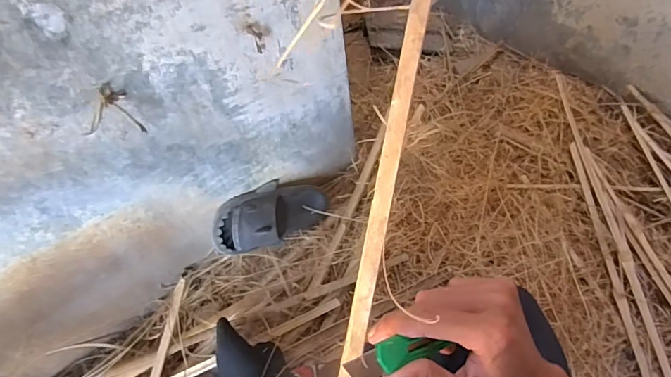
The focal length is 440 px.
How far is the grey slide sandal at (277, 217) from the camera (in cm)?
104.9
